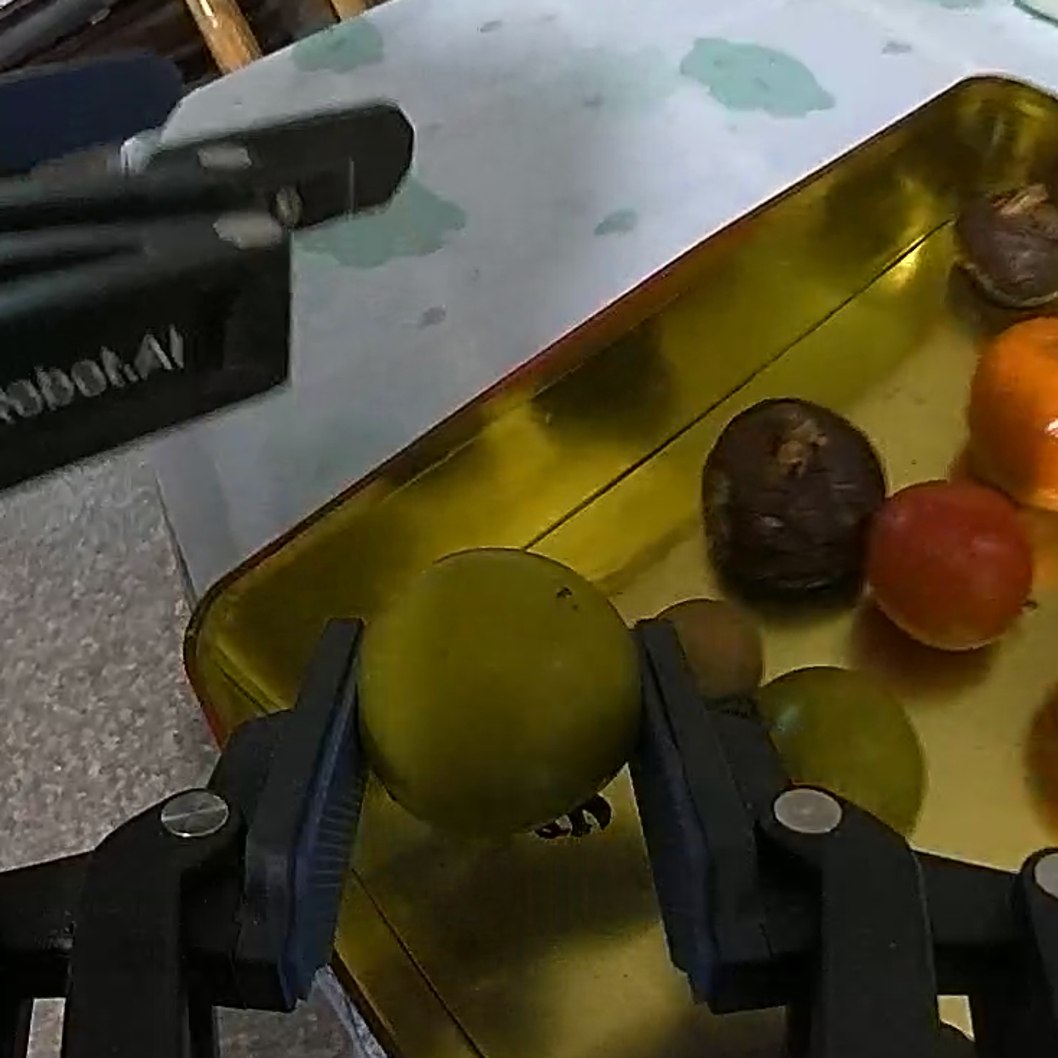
camera-to-red fruit @ x=946, y=542 distance (cm) = 14.0
grip width for the yellow-green fruit @ x=498, y=678 (cm) = 3.2
depth at the green fruit @ x=842, y=737 (cm) = 12.1
the dark fruit @ x=793, y=483 distance to camera (cm) = 15.9
closest between the gold tray @ x=513, y=978 and the yellow-green fruit @ x=498, y=678 = yellow-green fruit
